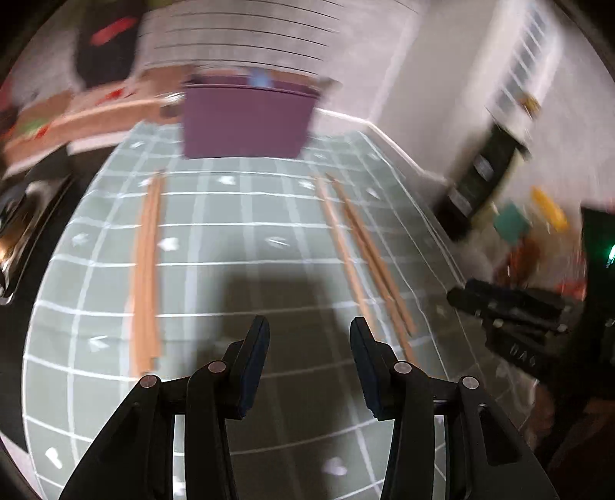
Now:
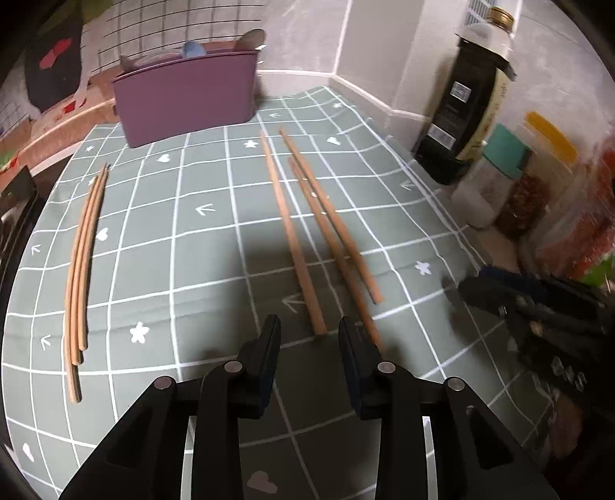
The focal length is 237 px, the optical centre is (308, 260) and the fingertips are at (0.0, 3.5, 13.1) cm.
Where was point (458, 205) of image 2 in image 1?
[466, 261]
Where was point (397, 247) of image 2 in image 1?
[423, 293]
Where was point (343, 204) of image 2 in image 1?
[384, 254]
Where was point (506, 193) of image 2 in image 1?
[505, 253]
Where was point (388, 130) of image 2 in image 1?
[417, 189]
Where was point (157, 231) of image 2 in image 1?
[229, 253]
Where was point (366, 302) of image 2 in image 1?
[404, 333]
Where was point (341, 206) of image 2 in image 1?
[383, 255]
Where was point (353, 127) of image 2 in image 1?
[388, 182]
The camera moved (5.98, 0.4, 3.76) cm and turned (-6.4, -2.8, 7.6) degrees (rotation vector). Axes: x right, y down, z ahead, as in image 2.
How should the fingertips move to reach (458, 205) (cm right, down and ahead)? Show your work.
In image 1: (466, 261)
Lens distortion: too large to triangulate
Estimated depth ≈ 22.1 cm
Right of the camera ≈ 16.8 cm
Down from the camera ≈ -6.1 cm
Offset = (right, down, depth) - fingertips = (16.8, -6.1, 22.1) - (0.0, 3.5, 13.1) = (16.8, -9.6, 9.0) cm
Between the fingers? no
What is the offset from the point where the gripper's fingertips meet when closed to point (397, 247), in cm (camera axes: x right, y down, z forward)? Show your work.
In image 1: (423, 293)
Lens distortion: too large to triangulate
Estimated depth ≈ 17.6 cm
Right of the camera ≈ 7.0 cm
Down from the camera ≈ -1.0 cm
Offset = (right, down, depth) - fingertips = (7.0, -1.0, 17.6) - (0.0, 3.5, 13.1) = (7.0, -4.5, 4.5) cm
Between the fingers? no
